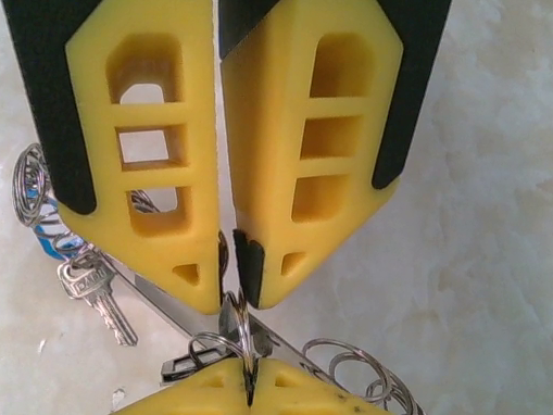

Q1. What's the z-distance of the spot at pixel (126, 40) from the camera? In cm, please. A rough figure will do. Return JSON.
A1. {"value_cm": 6}

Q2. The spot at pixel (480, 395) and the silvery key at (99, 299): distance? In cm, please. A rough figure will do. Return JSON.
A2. {"value_cm": 21}

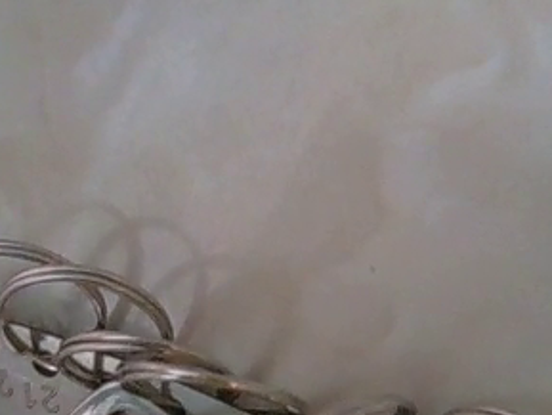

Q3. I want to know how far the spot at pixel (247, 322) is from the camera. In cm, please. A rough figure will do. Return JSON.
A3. {"value_cm": 9}

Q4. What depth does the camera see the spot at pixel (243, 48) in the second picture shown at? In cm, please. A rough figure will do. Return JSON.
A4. {"value_cm": 9}

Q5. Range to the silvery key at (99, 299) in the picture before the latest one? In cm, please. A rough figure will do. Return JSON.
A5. {"value_cm": 20}

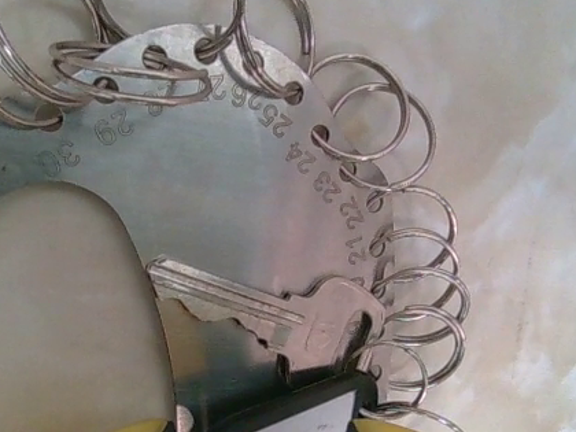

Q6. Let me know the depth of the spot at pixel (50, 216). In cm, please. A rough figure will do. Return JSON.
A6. {"value_cm": 9}

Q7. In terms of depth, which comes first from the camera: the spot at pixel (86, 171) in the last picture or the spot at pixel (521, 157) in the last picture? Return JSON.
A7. {"value": "spot at pixel (86, 171) in the last picture"}

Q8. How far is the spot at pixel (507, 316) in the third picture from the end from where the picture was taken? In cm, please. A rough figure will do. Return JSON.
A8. {"value_cm": 25}

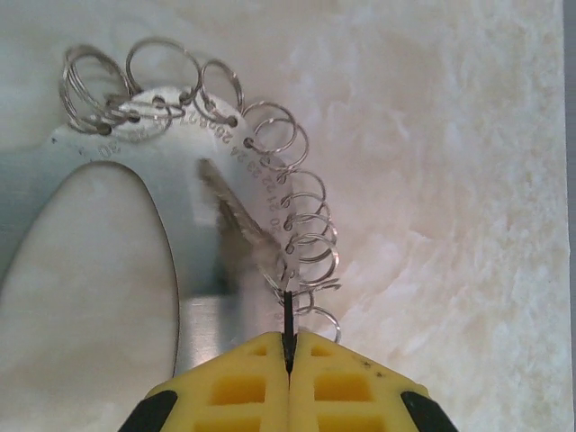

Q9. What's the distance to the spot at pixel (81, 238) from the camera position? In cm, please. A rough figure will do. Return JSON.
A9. {"value_cm": 11}

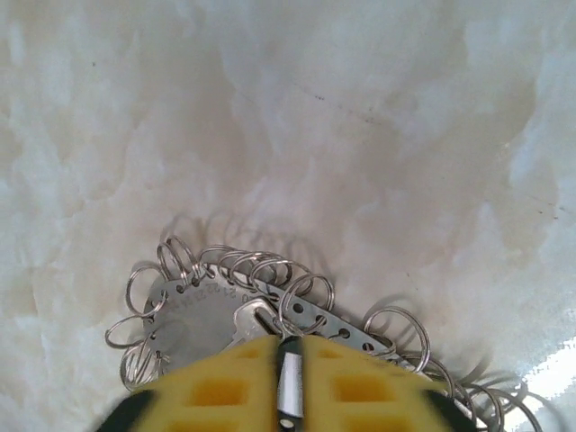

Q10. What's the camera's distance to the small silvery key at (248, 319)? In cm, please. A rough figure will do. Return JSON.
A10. {"value_cm": 14}

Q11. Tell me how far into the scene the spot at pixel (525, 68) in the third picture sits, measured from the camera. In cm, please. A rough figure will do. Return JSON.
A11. {"value_cm": 14}

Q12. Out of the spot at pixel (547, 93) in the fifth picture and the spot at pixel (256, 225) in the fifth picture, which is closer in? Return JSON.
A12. {"value": "spot at pixel (547, 93) in the fifth picture"}

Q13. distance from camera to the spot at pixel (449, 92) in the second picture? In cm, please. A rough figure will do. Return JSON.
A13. {"value_cm": 8}

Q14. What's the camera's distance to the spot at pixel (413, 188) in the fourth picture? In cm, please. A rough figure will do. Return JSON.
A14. {"value_cm": 20}

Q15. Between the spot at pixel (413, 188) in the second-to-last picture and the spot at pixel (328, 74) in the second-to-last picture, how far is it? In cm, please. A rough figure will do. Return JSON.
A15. {"value_cm": 8}

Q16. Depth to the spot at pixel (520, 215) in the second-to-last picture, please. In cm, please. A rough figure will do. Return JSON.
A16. {"value_cm": 27}

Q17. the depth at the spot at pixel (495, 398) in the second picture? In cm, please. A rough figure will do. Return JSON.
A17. {"value_cm": 9}

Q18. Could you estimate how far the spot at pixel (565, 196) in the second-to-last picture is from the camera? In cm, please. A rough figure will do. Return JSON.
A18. {"value_cm": 32}

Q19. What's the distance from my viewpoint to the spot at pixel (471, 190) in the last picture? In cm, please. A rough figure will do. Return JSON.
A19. {"value_cm": 10}

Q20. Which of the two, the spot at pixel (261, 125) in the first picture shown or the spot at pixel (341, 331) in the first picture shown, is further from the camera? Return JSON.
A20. {"value": "spot at pixel (341, 331) in the first picture shown"}

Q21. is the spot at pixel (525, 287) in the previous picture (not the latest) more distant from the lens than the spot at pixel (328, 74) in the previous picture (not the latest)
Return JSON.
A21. {"value": true}

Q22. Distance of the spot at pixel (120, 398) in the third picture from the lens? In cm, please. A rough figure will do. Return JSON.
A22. {"value_cm": 10}

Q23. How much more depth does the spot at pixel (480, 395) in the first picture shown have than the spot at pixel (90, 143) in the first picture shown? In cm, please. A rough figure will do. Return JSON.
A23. {"value_cm": 17}

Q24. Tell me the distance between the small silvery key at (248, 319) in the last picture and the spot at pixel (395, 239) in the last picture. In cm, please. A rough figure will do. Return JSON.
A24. {"value_cm": 7}

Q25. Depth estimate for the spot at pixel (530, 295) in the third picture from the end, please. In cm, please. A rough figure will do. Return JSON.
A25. {"value_cm": 15}

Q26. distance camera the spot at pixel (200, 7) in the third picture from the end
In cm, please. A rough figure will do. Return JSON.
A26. {"value_cm": 10}

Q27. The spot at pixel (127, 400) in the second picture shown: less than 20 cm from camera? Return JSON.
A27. {"value": true}

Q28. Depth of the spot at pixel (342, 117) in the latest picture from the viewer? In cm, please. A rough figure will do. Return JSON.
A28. {"value_cm": 11}

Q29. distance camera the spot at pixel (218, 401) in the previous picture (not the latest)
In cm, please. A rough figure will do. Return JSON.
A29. {"value_cm": 7}

